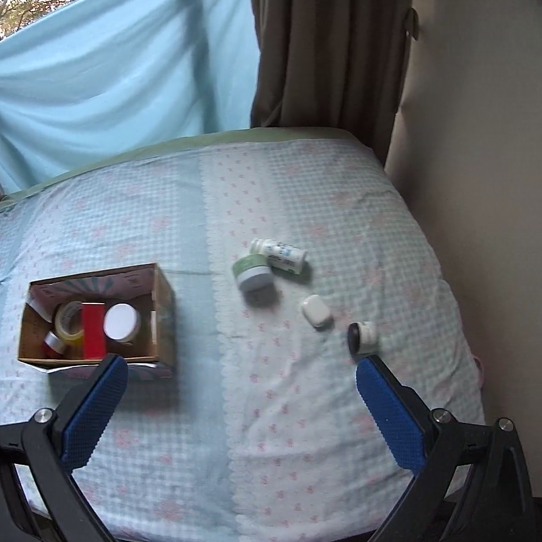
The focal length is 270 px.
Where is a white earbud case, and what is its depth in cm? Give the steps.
Position in the image: (315, 312)
Edge pixels: (306, 298), (325, 323)
Apparent span = √((325 - 306)² + (323 - 298)²) = 31 px
True span ≈ 5.6 cm
Distance = focal length · true span / apparent span = 270 · 5.6 / 31 = 48.8 cm
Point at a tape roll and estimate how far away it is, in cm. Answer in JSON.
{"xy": [68, 323], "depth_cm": 49.5}
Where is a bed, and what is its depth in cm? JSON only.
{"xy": [284, 442], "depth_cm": 37.5}
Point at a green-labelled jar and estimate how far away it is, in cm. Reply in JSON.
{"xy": [254, 274], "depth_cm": 46.2}
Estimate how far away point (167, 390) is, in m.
0.43
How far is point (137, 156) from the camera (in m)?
0.74
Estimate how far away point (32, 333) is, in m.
0.42
